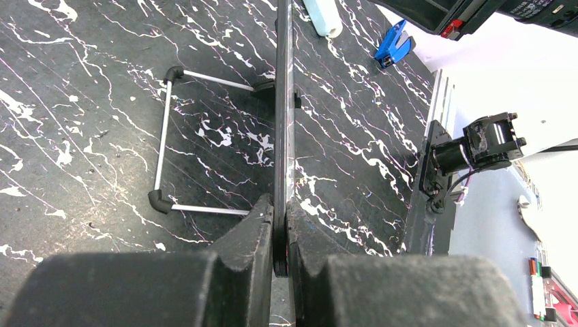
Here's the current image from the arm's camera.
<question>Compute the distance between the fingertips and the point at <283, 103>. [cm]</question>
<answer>4.9 cm</answer>
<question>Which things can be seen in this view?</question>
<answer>There are gripper jaws, a long thin dark object, a pale rod frame with black corners, a blue object, a pale cylinder, some black equipment and a few pens or markers.</answer>
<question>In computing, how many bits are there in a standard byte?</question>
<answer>A standard byte has eight bits.</answer>
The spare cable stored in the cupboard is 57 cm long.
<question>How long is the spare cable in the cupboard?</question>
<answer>The spare cable is 57 cm long.</answer>
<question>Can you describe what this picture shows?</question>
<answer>A dark gripper reaches over a black and white marbled surface, with a long thin dark object between its jaws and other equipment around it.</answer>
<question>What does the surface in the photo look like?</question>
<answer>It is a dark surface with white marble-like veins.</answer>
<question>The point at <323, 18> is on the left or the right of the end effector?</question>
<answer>Right</answer>
